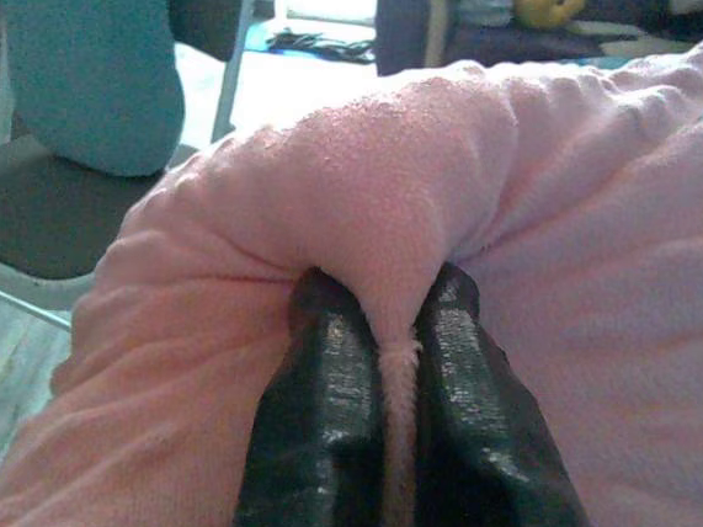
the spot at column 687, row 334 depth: 0.091 m
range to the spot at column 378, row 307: 0.072 m
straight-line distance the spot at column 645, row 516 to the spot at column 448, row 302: 0.044 m
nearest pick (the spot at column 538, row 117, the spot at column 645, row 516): The spot at column 645, row 516
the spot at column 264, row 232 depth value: 0.102 m
